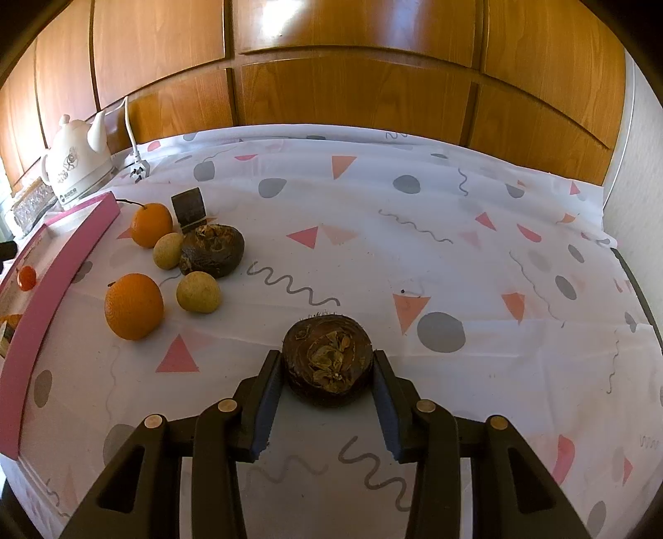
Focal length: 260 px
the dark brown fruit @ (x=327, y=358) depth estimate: 4 inches
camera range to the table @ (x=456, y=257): 7 inches
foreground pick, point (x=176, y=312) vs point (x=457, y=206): point (x=176, y=312)
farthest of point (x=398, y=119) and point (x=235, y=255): point (x=398, y=119)
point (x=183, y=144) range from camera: 14 inches
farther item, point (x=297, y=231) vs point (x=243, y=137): point (x=243, y=137)
